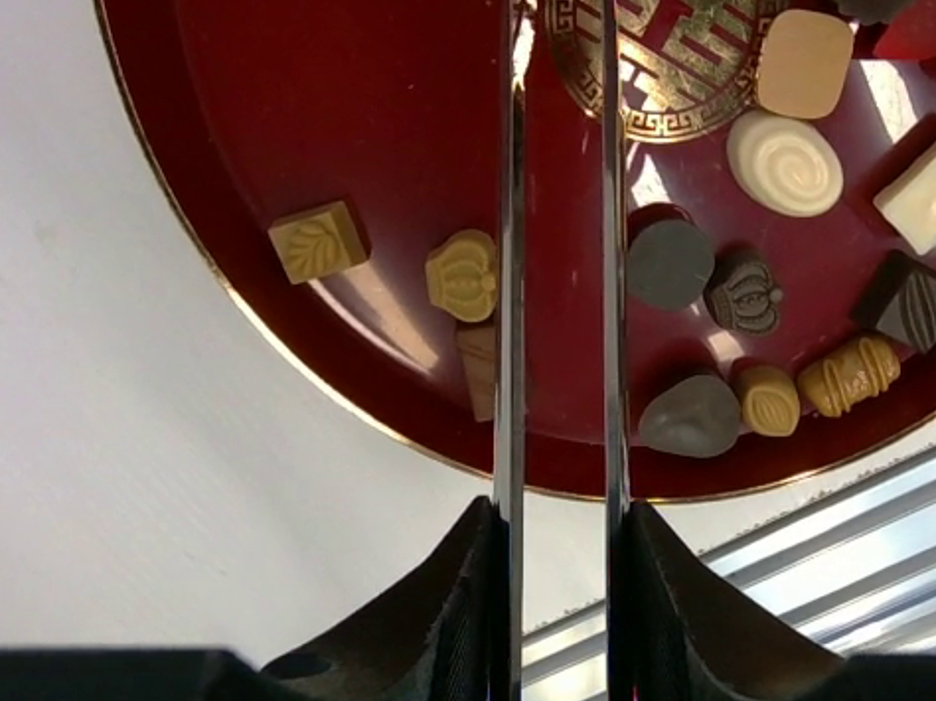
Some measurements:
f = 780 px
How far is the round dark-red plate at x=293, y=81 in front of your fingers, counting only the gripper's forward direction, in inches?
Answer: 5.6 in
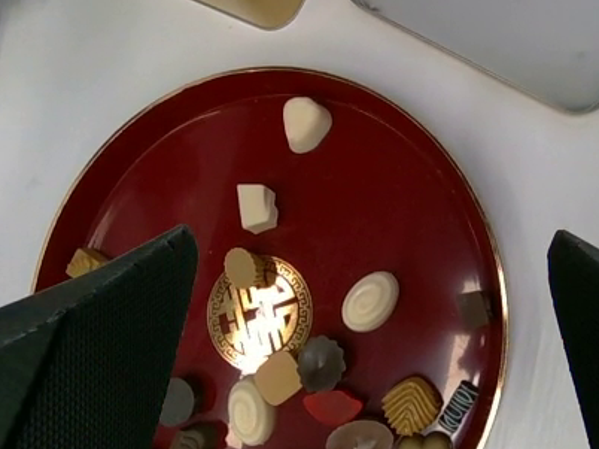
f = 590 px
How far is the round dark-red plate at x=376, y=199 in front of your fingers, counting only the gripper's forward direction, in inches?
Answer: 5.3 in
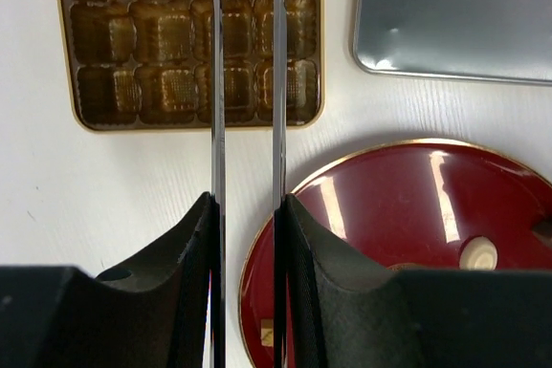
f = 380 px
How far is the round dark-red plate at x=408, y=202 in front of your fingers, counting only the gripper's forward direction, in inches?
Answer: 3.7 in
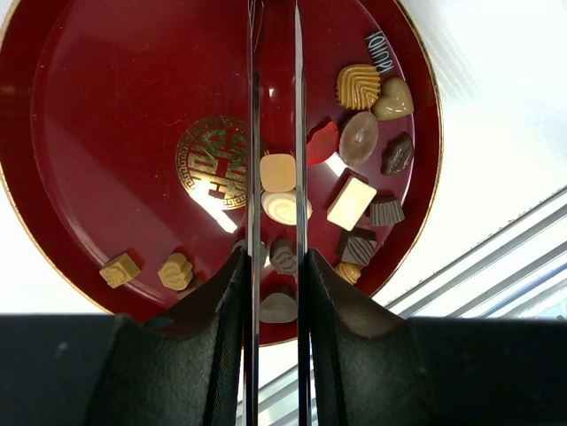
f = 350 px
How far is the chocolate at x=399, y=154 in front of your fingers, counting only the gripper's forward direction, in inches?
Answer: 4.2 in
